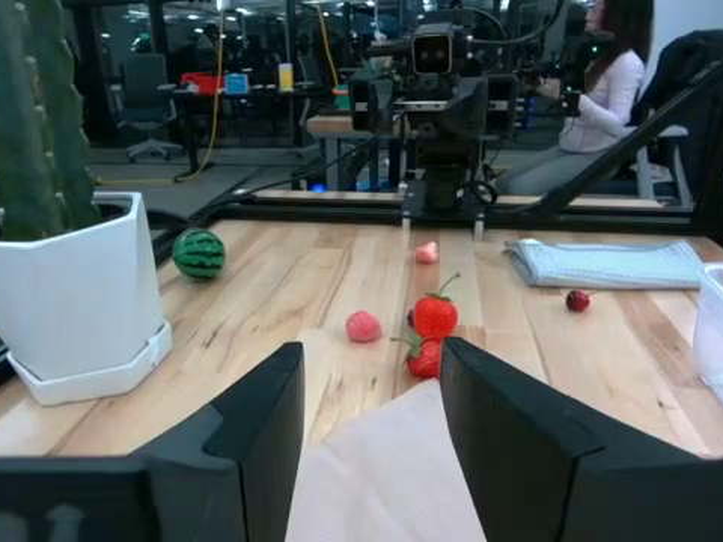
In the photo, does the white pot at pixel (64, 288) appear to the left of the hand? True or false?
True.
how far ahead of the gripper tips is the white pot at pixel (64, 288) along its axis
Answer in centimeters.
22
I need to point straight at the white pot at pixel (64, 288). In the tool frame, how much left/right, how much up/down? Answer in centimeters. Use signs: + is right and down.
-20, 7
